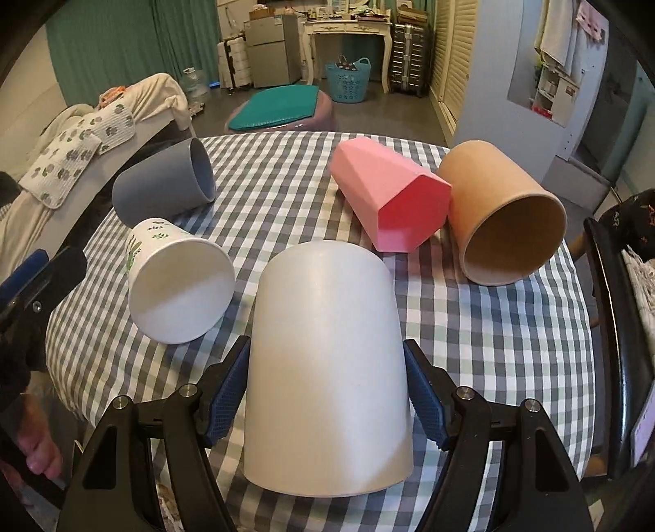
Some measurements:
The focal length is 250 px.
Question: From the camera's point of view, which is nearer: the spot at pixel 183,116 or the spot at pixel 468,106? Answer in a sentence.
Answer: The spot at pixel 468,106 is nearer.

Question: Next, the distance between the spot at pixel 468,106 and the spot at pixel 517,313. Tell me briefly.
Answer: Straight line: 1.180 metres.

Question: What distance is the spot at pixel 298,86 from the camera at? Answer in a sentence.
Answer: The camera is 0.563 metres from the spot at pixel 298,86.

Question: closer to camera: the spot at pixel 517,313 or the spot at pixel 187,407? Answer in a sentence.
Answer: I'd say the spot at pixel 187,407.

Question: Could you work out the distance between the spot at pixel 183,116 and the spot at pixel 298,86? Tell me briefly.
Answer: Estimated: 1.100 metres.

Question: Quick one: depth of the spot at pixel 474,102? Answer in a sentence.
Answer: The spot at pixel 474,102 sits about 0.809 metres away.

